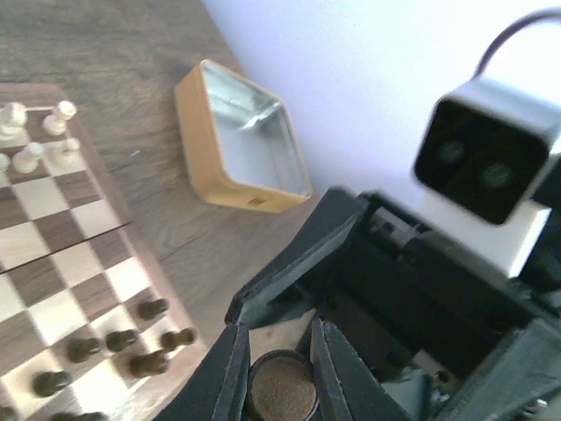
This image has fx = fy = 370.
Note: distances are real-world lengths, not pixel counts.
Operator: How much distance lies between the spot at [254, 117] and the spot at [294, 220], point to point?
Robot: about 7 inches
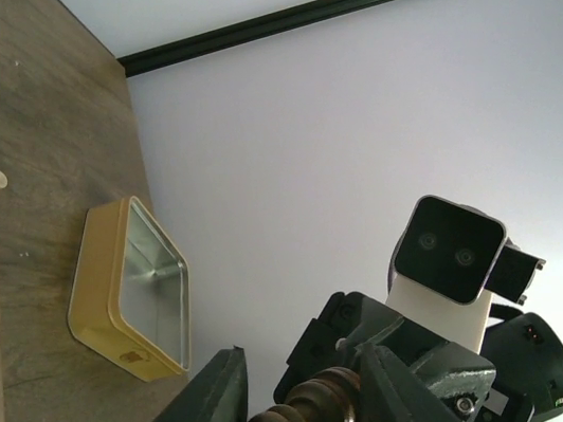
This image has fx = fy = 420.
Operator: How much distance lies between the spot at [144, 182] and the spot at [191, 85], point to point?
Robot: about 9 inches
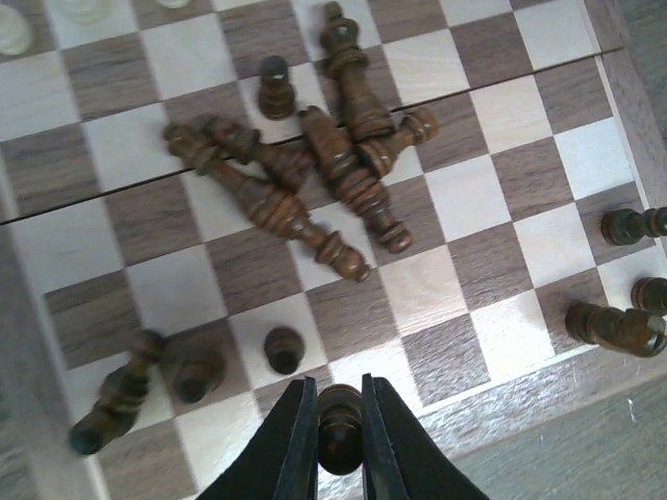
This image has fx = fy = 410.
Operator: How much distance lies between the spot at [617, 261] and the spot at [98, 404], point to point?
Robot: about 8 inches
